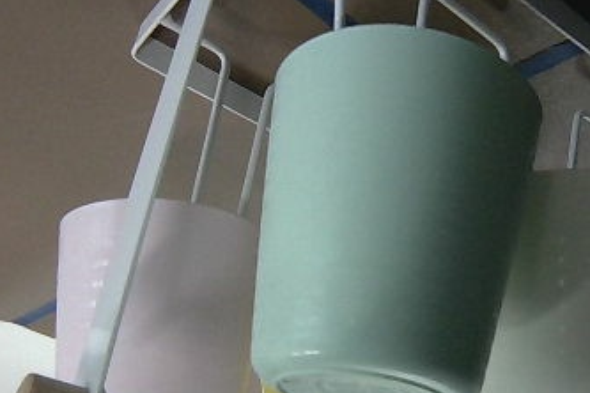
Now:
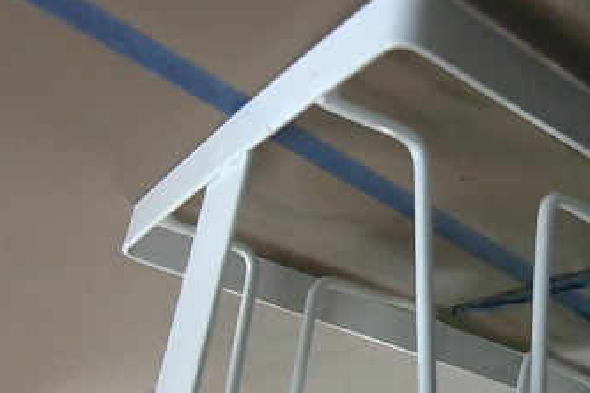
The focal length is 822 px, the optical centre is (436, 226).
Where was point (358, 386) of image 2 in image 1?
hidden
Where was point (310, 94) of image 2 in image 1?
out of view
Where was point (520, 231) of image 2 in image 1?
hidden
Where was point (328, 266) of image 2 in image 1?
hidden
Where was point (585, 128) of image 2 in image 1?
out of view
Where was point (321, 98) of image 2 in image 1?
out of view
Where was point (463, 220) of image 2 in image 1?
hidden
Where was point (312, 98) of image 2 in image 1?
out of view
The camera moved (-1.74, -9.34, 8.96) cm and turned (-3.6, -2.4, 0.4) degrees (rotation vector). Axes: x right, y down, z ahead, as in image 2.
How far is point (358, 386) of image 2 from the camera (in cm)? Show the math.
Match in image 1: hidden, so can't triangulate
Depth by eye ≈ 37.0 cm
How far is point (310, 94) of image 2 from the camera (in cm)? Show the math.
Match in image 1: out of view, so can't triangulate
Depth by eye ≈ 15.8 cm
